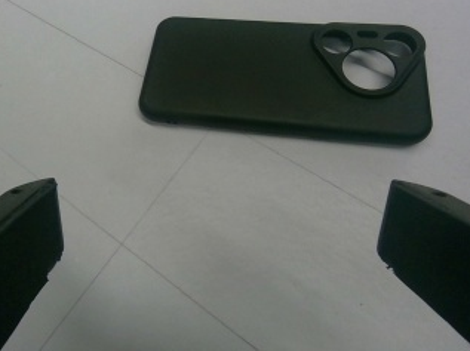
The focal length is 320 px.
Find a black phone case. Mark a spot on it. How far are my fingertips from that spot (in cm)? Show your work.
Where the fingertips would meet: at (214, 197), depth ≈ 11.2 cm
Black phone case: at (286, 74), depth ≈ 19.2 cm
Ahead = object depth − fingertip depth = 19.2 − 11.2 = 8.0 cm
Right of the fingertips ≈ 5.0 cm
Down from the fingertips ≈ -6.8 cm
Total distance = √(ahead² + right² + down²) = √(8.0² + 5.0² + (-6.8)²) = 11.6 cm
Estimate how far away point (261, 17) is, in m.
0.220
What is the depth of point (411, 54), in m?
0.190
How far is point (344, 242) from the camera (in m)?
0.165
